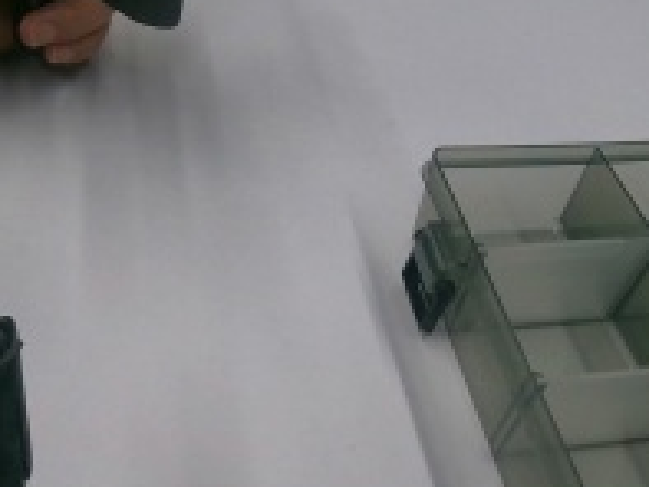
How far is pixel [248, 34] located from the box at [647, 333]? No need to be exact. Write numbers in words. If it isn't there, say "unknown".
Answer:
Twenty-four centimetres.
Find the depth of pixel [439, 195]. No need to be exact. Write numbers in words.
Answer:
Twenty-four centimetres.
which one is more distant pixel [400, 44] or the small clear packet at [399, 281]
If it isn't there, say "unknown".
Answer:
unknown
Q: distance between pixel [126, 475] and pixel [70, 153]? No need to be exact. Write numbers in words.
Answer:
Fifteen centimetres.
